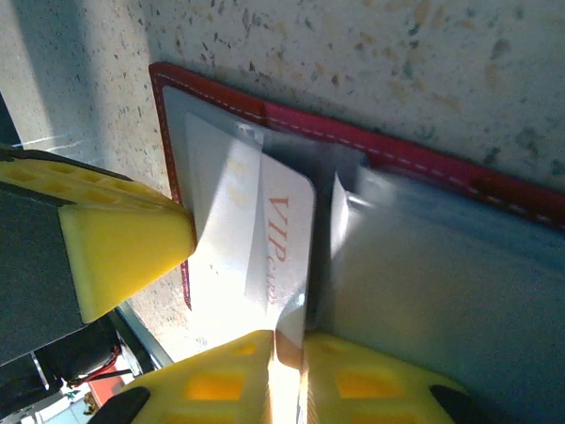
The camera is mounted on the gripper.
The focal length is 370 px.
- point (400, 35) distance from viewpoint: 5.4cm
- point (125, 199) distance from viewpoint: 11.5cm
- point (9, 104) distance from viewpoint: 44.4cm
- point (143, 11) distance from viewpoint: 11.0cm
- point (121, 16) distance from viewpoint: 12.3cm
